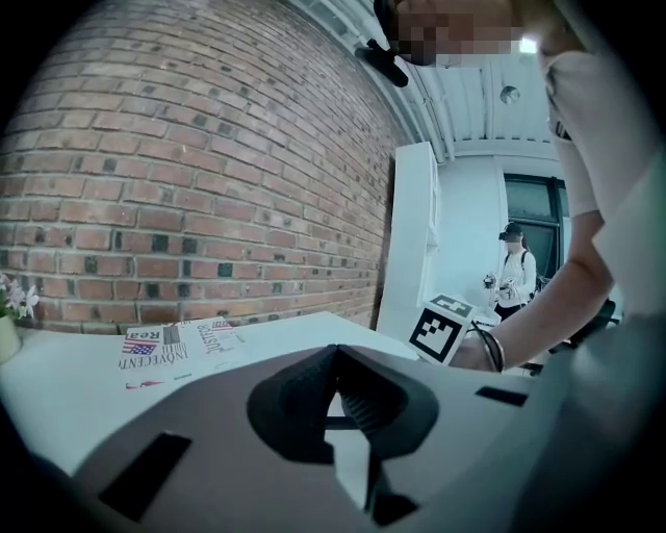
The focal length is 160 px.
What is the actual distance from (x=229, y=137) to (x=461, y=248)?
93.57 inches

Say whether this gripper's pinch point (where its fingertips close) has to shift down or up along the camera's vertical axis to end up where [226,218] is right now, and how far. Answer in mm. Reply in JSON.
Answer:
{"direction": "up", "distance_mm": 194}

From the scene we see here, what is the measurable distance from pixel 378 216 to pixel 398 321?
2.427ft

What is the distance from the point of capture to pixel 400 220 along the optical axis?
1.018 m

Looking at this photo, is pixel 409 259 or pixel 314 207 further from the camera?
pixel 409 259

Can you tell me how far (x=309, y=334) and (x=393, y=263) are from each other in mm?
790

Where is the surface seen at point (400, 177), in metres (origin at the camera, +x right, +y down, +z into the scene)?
(0.487, -0.676, 1.020)

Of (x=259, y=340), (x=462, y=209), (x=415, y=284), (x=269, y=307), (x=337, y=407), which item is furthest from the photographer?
(x=462, y=209)

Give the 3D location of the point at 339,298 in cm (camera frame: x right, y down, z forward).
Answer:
(2.5, 16.4, 82.0)

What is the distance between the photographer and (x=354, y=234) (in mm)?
843

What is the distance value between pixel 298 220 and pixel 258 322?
395 mm

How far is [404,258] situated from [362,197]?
0.483 meters

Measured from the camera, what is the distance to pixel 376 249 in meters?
1.060

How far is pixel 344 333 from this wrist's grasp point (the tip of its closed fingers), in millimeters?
422

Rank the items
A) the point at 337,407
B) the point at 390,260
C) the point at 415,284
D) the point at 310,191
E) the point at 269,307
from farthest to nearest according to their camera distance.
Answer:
the point at 390,260, the point at 415,284, the point at 310,191, the point at 269,307, the point at 337,407

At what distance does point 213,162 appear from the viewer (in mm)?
316

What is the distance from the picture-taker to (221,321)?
35.5 cm

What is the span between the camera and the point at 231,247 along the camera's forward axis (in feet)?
1.317

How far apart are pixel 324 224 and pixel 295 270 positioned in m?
0.240

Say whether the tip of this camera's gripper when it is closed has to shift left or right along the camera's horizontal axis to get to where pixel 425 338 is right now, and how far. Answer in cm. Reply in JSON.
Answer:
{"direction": "right", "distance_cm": 11.0}

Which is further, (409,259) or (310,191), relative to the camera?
(409,259)

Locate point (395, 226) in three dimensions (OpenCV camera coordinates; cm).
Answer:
(43.0, -29.1, 103.6)

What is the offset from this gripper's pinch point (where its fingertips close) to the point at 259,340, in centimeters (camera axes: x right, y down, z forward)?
(-21.1, 14.4, 26.2)

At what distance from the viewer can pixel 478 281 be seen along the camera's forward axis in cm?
154.3

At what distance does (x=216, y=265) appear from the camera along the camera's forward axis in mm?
376

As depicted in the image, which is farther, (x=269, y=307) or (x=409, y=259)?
(x=409, y=259)

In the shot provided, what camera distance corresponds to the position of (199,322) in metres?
0.317
